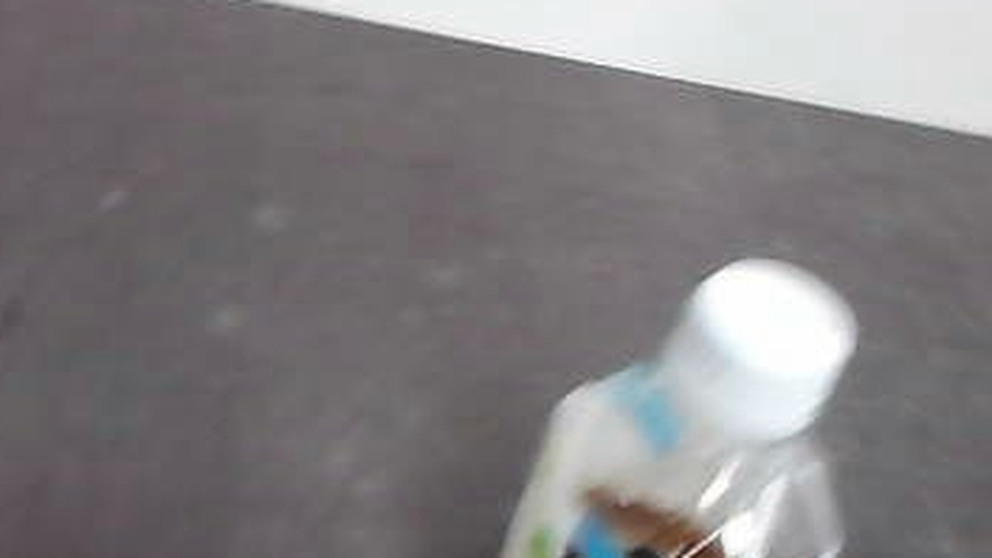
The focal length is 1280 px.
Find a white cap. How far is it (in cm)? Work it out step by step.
Position in the image: (753, 353)
Endpoints: (682, 311), (833, 387)
Size in pixels = sqrt((833 - 682)^2 + (387 - 311)^2) = 169 px
True size ≈ 3.1 cm
Depth = focal length * true size / size in pixels = 1280 * 3.1 / 169 = 23.5 cm
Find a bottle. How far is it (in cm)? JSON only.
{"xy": [686, 457], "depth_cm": 24.2}
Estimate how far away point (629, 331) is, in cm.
58.5
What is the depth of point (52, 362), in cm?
46.4
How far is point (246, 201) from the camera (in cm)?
57.3
